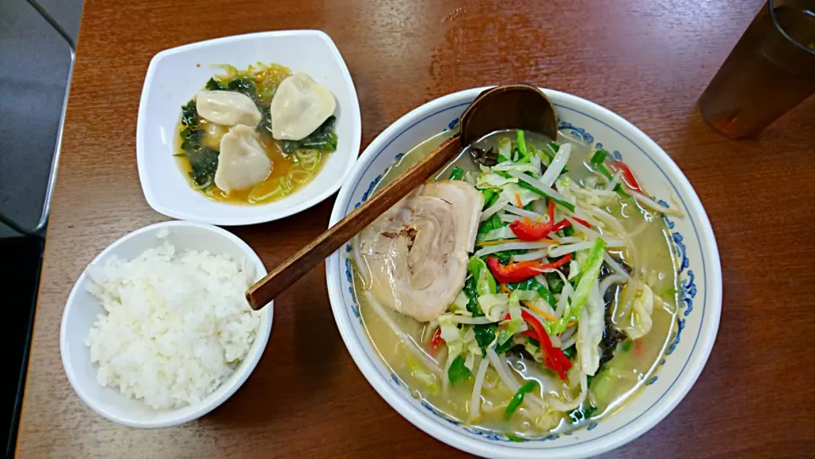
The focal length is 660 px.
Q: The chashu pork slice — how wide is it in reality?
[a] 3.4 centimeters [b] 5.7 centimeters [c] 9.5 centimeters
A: [b]
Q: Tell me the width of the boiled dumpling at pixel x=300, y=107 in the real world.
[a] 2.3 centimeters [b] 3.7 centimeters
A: [b]
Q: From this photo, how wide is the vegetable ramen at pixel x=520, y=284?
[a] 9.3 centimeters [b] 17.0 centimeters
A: [b]
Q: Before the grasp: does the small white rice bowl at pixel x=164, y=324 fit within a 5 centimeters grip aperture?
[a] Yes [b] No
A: [b]
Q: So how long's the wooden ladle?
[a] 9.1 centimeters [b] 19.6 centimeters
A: [b]
